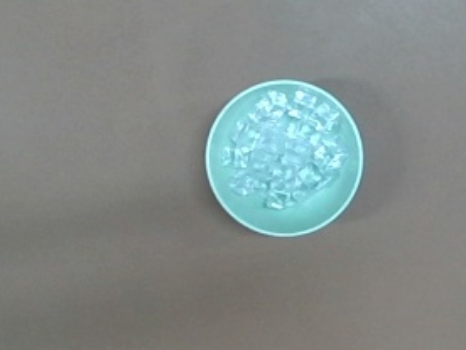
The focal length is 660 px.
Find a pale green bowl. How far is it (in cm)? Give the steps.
Position in the image: (318, 212)
Opposite edges: (206, 158), (362, 158)
Size in the image = 362 - 206 = 156 px
Real size: about 13.6 cm
Distance from the camera = focal length * real size / size in the image = 660 * 13.6 / 156 = 57.5 cm
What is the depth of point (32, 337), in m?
0.655
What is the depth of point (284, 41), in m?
0.593
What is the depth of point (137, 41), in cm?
59.6
